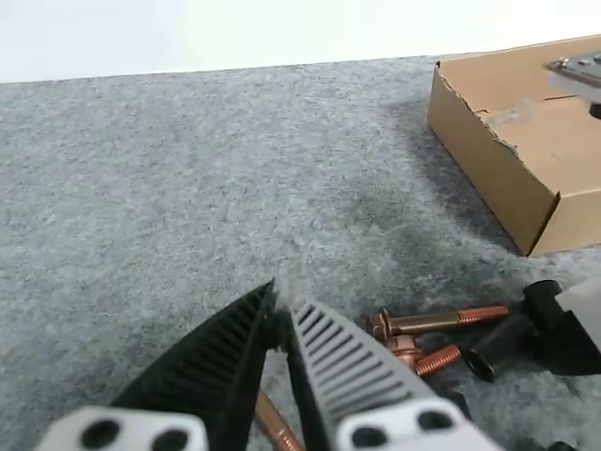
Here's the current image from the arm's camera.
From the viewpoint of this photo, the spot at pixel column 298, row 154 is 0.342 m away.
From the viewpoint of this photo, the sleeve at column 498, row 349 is 0.202 m away.
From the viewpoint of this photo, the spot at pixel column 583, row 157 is 0.310 m away.
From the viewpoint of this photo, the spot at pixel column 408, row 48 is 0.447 m away.
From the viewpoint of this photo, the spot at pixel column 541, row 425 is 0.190 m away.
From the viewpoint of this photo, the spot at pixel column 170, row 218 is 0.300 m away.
